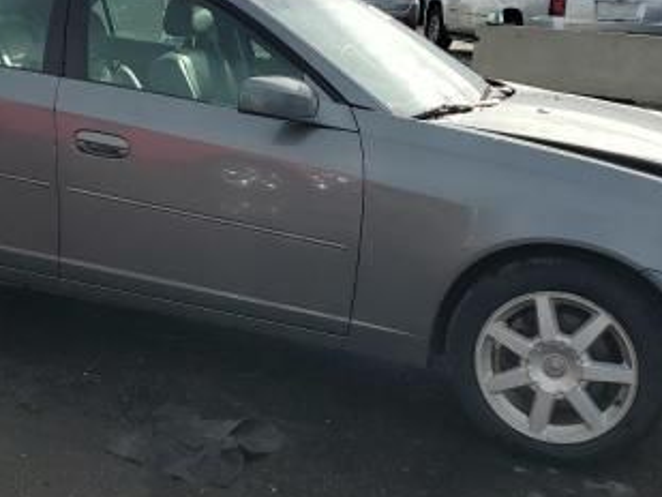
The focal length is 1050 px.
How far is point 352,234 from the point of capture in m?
3.61

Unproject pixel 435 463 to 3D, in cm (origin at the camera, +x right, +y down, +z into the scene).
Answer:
(35, 72, 357)

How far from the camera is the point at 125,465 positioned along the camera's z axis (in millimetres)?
3395

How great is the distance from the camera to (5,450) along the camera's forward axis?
3429 millimetres

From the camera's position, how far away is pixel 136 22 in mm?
4056

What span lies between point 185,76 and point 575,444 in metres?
1.90

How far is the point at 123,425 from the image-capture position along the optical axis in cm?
366

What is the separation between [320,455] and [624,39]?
1133cm

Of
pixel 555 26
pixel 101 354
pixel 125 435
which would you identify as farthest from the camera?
pixel 555 26

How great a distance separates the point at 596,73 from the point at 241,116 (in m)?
10.9

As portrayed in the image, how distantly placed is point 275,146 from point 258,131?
90 mm

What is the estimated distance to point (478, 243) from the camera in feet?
11.5

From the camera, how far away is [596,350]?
11.7 ft

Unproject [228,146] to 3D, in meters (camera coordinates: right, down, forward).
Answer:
(-0.36, -0.36, 3.70)

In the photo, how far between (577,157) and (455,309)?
656 mm

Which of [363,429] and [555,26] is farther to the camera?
[555,26]

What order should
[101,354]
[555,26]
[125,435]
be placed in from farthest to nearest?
[555,26]
[101,354]
[125,435]

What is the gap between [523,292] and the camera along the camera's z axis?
11.5 ft

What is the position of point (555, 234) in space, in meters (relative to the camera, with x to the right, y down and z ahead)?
(0.72, -0.05, 3.42)

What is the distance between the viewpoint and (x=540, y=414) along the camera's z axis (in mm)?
3586

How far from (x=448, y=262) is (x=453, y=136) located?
44 cm

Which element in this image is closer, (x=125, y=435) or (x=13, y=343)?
(x=125, y=435)
